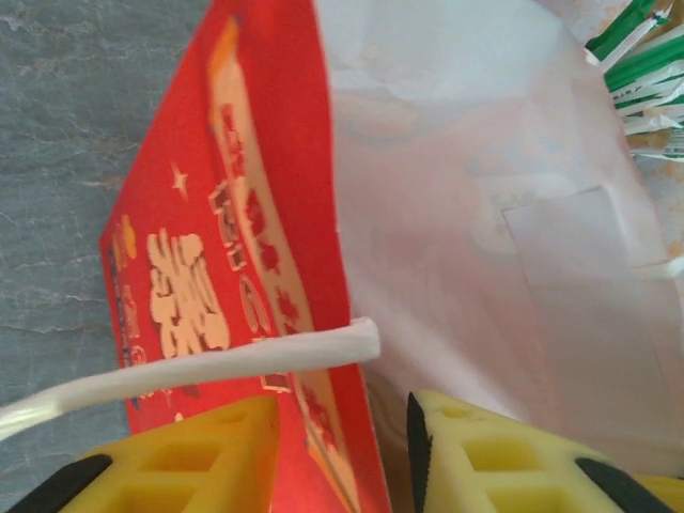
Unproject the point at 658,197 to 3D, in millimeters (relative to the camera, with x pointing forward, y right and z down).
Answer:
(705, 546, -102)

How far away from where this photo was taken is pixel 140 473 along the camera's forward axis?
0.061m

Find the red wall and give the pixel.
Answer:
(257,214)

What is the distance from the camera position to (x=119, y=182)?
30.0 centimetres

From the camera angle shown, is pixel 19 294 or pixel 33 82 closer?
pixel 19 294

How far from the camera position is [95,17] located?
30.8cm

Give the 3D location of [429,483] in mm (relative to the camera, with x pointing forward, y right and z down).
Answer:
(68, 15, 37)

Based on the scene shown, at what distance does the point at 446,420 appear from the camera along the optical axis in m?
0.076

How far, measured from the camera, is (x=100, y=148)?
0.297m

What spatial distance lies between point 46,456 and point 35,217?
0.151m

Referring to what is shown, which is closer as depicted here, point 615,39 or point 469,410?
point 469,410

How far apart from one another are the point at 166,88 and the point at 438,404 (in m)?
0.330

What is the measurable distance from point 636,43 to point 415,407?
1.125ft

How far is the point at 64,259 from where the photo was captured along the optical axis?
0.277 meters

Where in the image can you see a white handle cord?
(214,370)

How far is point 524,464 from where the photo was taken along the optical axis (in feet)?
0.216

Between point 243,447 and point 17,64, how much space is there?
33.2 centimetres

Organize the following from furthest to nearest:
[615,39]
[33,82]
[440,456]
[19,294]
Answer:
[615,39], [33,82], [19,294], [440,456]

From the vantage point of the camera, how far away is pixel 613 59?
30.7 cm
